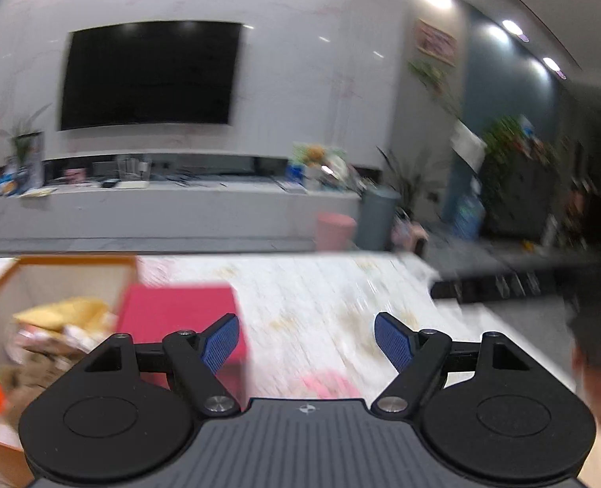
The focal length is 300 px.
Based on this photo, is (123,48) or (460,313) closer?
(460,313)

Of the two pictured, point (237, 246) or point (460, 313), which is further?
point (237, 246)

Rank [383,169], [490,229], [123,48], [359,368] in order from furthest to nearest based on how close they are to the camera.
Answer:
1. [490,229]
2. [383,169]
3. [123,48]
4. [359,368]

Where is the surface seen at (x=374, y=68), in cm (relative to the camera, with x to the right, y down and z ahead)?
(52.4, -126.2, 180.4)

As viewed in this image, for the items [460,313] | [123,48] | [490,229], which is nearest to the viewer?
[460,313]

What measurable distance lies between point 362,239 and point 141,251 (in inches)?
51.75

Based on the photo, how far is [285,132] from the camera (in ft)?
6.063

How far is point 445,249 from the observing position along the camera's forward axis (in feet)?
6.745

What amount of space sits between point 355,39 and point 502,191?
6.030 ft

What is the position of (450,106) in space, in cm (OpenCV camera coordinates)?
(125.8, -116.4, 207.2)

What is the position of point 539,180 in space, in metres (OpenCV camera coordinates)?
(2.531, -0.687, 2.322)

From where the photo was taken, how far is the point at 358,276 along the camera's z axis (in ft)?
2.007

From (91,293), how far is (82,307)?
0.109m

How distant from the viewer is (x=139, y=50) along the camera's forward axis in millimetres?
1264

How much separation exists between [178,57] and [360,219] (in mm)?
1517

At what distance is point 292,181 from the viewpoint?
196.0 centimetres

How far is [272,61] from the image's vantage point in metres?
1.618

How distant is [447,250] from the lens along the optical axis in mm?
2042

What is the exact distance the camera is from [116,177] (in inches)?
62.71

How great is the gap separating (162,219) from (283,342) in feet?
4.737

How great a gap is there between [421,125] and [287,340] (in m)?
2.212

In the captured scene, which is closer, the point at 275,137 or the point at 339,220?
the point at 339,220

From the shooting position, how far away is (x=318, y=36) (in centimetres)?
161.6
